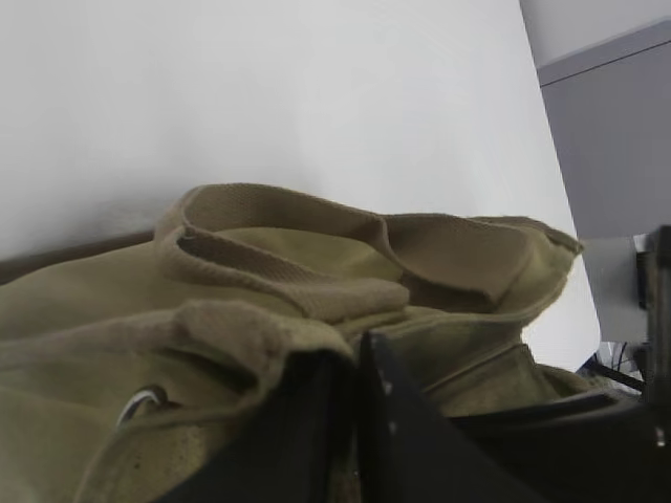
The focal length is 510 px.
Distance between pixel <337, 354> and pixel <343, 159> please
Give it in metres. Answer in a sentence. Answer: distance from pixel <337, 354> to pixel <343, 159> is roughly 0.325m
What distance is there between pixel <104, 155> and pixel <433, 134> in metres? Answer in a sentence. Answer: In the real scene, pixel <104, 155> and pixel <433, 134> are separated by 0.309m, point to point.
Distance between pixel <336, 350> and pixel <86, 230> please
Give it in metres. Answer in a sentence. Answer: The distance separating pixel <336, 350> and pixel <86, 230> is roughly 0.228m.
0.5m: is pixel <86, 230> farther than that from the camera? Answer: No
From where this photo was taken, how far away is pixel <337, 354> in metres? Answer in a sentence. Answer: Judging by eye, pixel <337, 354> is 0.103m from the camera.
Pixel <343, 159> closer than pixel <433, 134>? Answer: Yes
